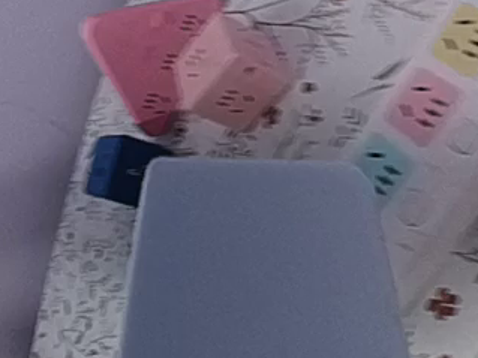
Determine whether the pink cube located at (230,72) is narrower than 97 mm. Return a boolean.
True
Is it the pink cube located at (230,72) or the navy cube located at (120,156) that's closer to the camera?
pink cube
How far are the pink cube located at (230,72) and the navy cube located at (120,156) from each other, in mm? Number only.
146
